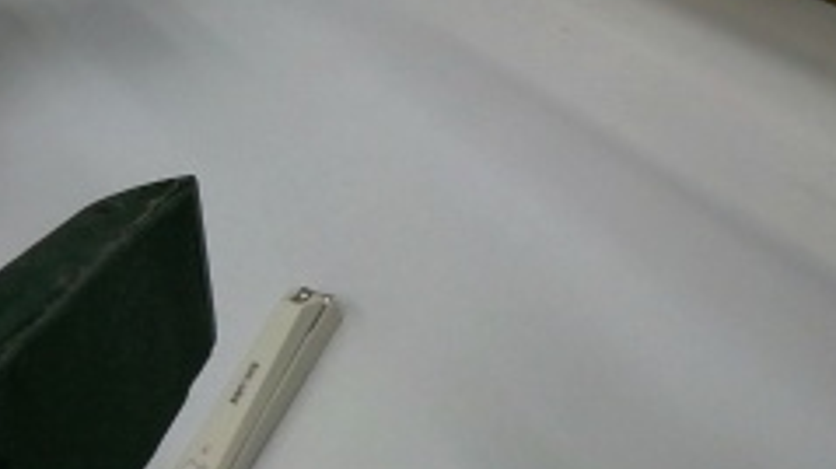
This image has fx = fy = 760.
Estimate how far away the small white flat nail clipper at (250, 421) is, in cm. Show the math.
Real span ≈ 1.5 cm
Endpoints: (221, 403), (272, 435)
Span in the image = sqrt((272 - 221)^2 + (435 - 403)^2) = 60 px
Depth = focal length * real span / span in the image = 760 * 1.5 / 60 = 19.0 cm
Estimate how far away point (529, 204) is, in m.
0.24
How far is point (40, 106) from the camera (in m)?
0.31
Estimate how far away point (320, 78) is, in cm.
30.4
